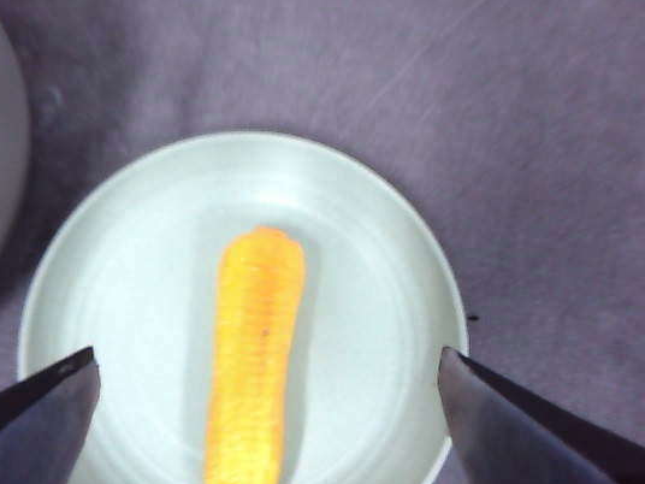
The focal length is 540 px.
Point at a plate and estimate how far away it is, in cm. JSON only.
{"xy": [128, 306], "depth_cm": 26.8}
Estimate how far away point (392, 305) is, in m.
0.264
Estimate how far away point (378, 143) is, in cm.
28.9
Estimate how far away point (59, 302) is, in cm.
25.6
